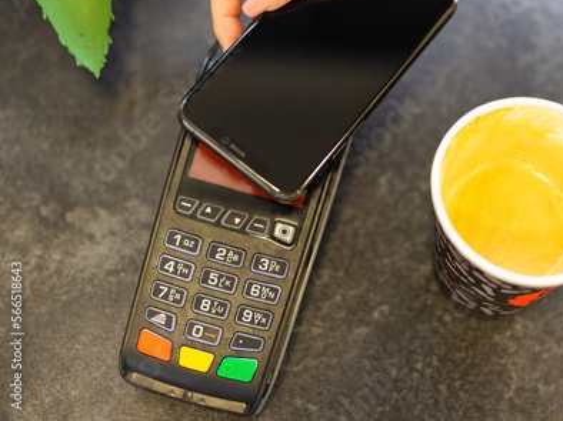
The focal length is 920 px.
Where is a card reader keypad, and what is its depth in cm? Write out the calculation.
Pixel: (212, 301)
Opposite edges: (200, 371), (222, 210)
Span in the image = √((222 - 200)² + (371 - 210)²) = 162 px
True span ≈ 7.7 cm
Depth = focal length × true span / span in the image = 920 × 7.7 / 162 = 43.7 cm
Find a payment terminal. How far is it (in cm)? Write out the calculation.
Pixel: (220, 283)
Opposite edges: (186, 400), (249, 183)
Span in the image = √((249 - 186)² + (400 - 183)²) = 226 px
True span ≈ 10.7 cm
Depth = focal length × true span / span in the image = 920 × 10.7 / 226 = 43.6 cm
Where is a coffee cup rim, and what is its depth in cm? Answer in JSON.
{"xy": [496, 269], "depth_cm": 37.4}
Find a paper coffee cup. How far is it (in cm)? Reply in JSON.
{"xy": [525, 203], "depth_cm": 43.1}
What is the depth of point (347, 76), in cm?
44.3
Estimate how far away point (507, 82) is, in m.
0.490
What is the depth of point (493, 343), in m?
0.448
